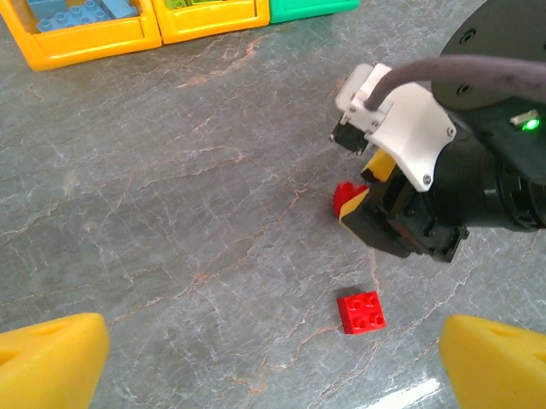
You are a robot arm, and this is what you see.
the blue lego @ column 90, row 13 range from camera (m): 0.334
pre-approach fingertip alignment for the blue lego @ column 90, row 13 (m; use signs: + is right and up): -0.186, 0.101
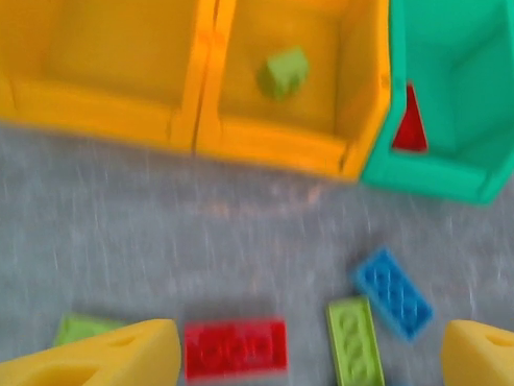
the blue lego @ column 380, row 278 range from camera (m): 0.304
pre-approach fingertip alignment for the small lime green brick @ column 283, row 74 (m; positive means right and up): -0.021, 0.014
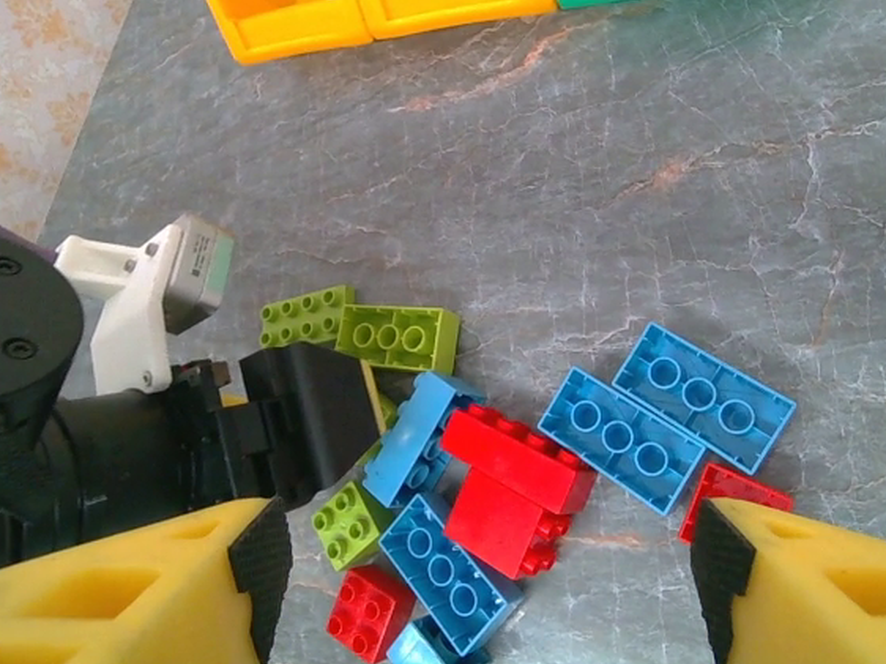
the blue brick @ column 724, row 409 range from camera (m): 0.240
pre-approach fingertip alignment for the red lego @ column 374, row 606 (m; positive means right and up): -0.053, -0.183
